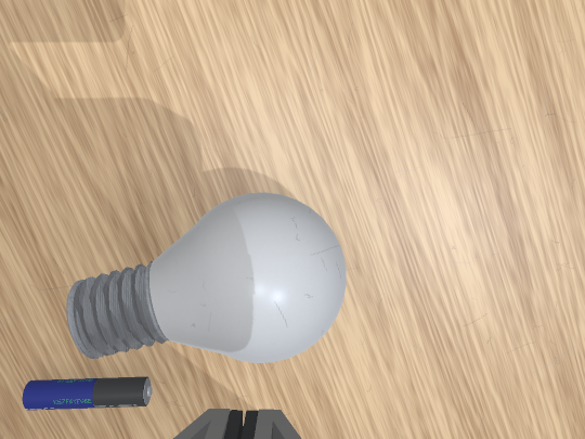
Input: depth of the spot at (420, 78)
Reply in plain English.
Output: It's about 16.8 cm away.
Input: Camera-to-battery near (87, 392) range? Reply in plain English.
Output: The battery near (87, 392) sits about 17.6 cm away.
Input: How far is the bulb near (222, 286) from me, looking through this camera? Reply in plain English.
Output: I'd say 12.8 cm.
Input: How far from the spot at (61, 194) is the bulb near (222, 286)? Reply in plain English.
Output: Best guess: 8.1 cm.
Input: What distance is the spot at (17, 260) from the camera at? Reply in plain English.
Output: Depth: 17.6 cm.
